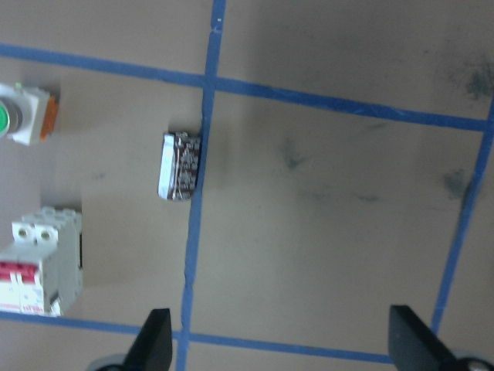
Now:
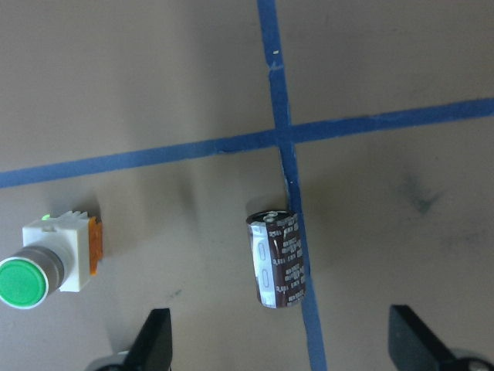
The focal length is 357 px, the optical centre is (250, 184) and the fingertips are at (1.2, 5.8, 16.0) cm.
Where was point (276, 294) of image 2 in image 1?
[169, 188]
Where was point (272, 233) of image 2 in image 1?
[176, 143]
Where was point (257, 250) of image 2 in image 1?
[165, 155]
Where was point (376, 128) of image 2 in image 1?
[274, 98]
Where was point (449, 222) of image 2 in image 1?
[307, 181]
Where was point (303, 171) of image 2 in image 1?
[216, 112]
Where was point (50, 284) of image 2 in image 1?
[10, 125]
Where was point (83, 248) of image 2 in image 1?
[40, 115]
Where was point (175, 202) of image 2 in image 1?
[117, 106]
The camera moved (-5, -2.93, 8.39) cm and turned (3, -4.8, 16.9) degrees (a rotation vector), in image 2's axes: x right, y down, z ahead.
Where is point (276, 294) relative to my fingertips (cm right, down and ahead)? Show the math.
In image 1: (169, 188)
Lens distortion: small
Without the rotation = (169, 188) rotated by (-3, 4.8, -16.9) degrees = (207, 225)
Disparity in x = 207 - 276 = -69 px
Pixels from centre = 207 - 250 = -43 px
Depth = (focal length × move right - pixels from centre × move ahead) / disparity = (357 × (-5) - (-43) × 8.39) / (-69) = (-1785 - (-360.77)) / (-69) = -1424.23 / (-69) = 20.6 cm
Right of the camera = (x - centre x) × depth / focal length = (276 - 250) × 20.6 / 357 = 1.5 cm
Down from the camera = (y - centre y) × depth / focal length = (294 - 184) × 20.6 / 357 = 6.3 cm
Offset = (right, down, depth) - fingertips = (1.5, 6.3, 20.6) - (1.2, 5.8, 16.0) = (0.3, 0.5, 4.6) cm
Would closing now pinch that exact spot? no
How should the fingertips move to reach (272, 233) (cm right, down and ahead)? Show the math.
In image 1: (176, 143)
Lens distortion: small
Without the rotation = (176, 143) rotated by (-3, 4.8, -16.9) degrees = (201, 181)
Disparity in x = 201 - 272 = -71 px
Pixels from centre = 201 - 250 = -49 px
Depth = (focal length × move right - pixels from centre × move ahead) / disparity = (357 × (-5) - (-49) × 8.39) / (-71) = (-1785 - (-411.11)) / (-71) = -1373.89 / (-71) = 19.4 cm
Right of the camera = (x - centre x) × depth / focal length = (272 - 250) × 19.4 / 357 = 1.2 cm
Down from the camera = (y - centre y) × depth / focal length = (233 - 184) × 19.4 / 357 = 2.7 cm
Offset = (right, down, depth) - fingertips = (1.2, 2.7, 19.4) - (1.2, 5.8, 16.0) = (0.0, -3.1, 3.4) cm
Would closing now pinch that exact spot? no
